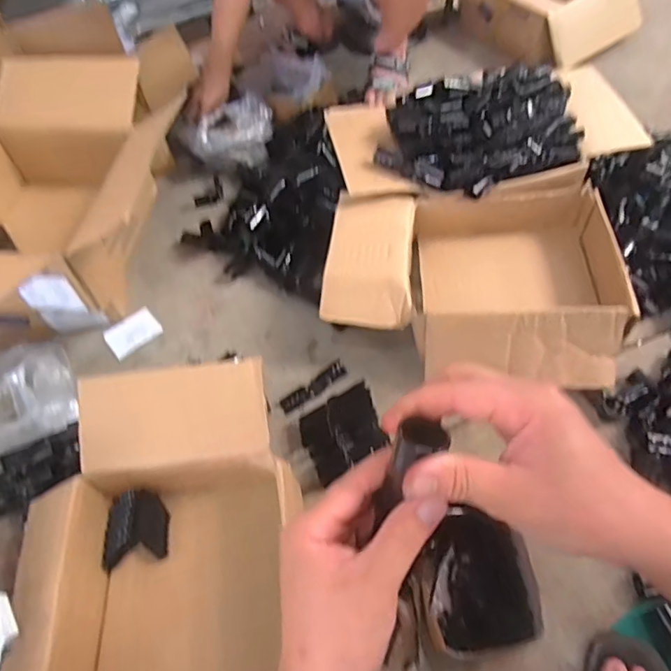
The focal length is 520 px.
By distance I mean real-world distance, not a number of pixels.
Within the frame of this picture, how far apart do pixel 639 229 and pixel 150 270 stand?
3.120 feet

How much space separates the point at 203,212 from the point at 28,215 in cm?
34.7

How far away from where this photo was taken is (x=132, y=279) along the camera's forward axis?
105.4cm

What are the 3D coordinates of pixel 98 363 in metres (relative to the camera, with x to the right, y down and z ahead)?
(-0.437, 0.051, 0.968)

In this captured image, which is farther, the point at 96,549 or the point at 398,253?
the point at 398,253

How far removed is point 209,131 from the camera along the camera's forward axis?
116.3cm

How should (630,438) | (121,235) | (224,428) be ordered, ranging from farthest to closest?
(121,235) → (630,438) → (224,428)

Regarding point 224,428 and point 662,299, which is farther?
point 662,299

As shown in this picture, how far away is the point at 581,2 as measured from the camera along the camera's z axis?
136.6cm

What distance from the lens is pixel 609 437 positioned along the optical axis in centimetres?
82.0

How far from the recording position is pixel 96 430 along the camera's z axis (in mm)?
717

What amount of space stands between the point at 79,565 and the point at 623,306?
851mm

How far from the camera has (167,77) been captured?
4.002 feet

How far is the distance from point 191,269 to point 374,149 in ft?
1.417

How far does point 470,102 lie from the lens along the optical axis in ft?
3.194

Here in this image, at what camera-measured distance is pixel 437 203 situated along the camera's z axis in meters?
0.956

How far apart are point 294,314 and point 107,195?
14.89 inches

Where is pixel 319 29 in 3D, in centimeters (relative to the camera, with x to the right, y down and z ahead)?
(-4.5, -84.0, 143.9)

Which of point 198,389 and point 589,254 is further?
point 589,254

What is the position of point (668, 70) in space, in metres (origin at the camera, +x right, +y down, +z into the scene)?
(0.852, -0.679, 1.340)

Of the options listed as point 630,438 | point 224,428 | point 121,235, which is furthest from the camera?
point 121,235

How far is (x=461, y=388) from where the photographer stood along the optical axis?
0.982ft

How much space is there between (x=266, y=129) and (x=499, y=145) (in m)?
0.536
